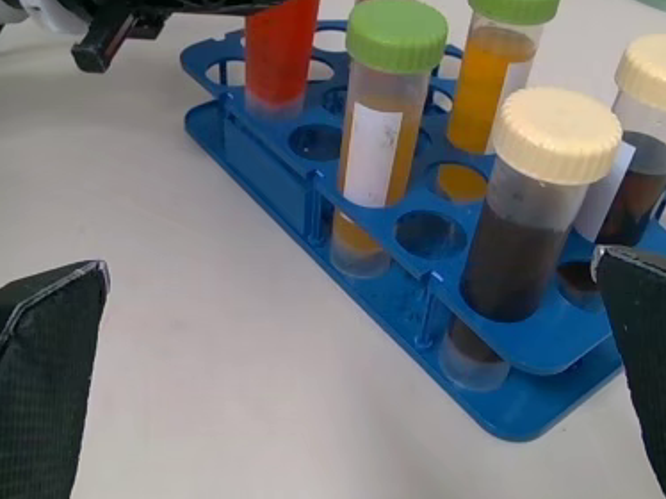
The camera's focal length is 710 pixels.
<question>Let me know the depth of the red test tube at pixel [285, 11].
Options: 60.1 centimetres | 28.5 centimetres</question>
<answer>28.5 centimetres</answer>
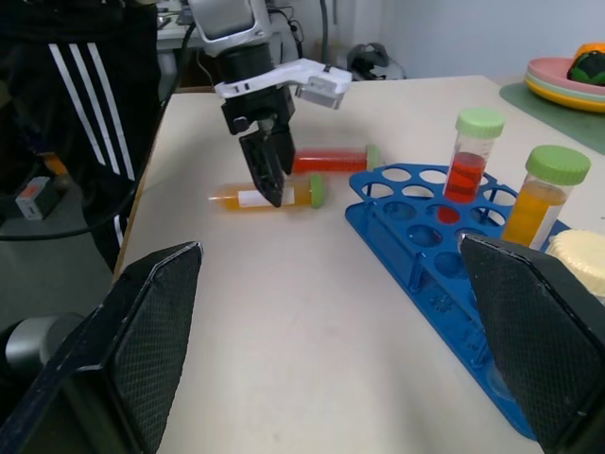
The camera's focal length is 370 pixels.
<question>Let me know the depth of the red tube at pixel [333, 158].
Options: 208.4 centimetres | 94.7 centimetres | 19.6 centimetres | 43.1 centimetres</question>
<answer>43.1 centimetres</answer>
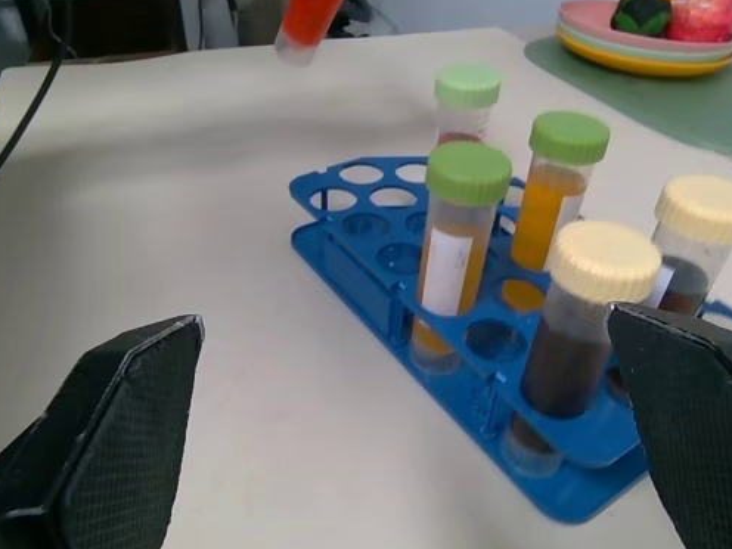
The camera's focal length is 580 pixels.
<question>Let me know the depth of the white label at pixel [456, 256].
Options: 25.5 centimetres | 115.0 centimetres | 54.2 centimetres</question>
<answer>25.5 centimetres</answer>
